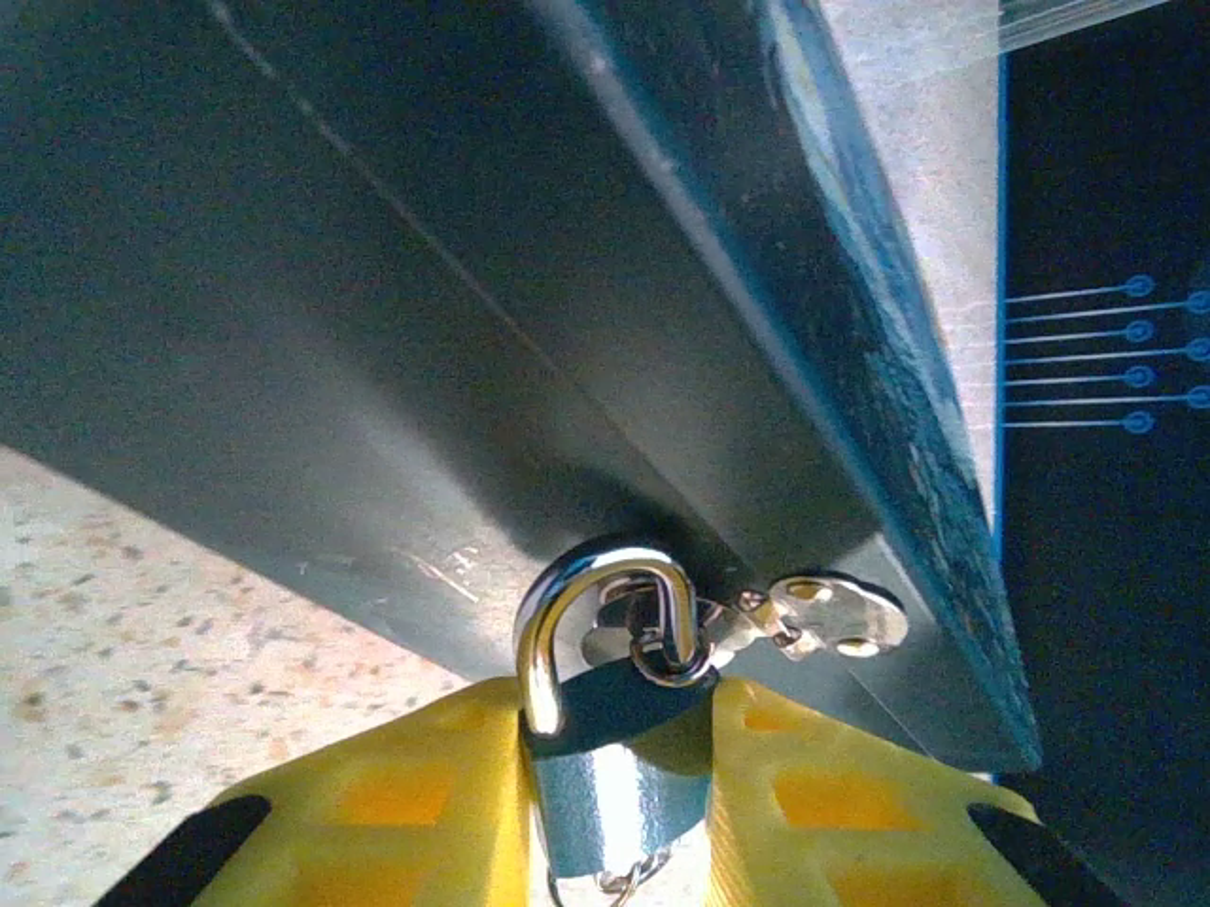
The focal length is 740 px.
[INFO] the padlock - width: 0.8 in
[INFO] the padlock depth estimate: 3.0 in
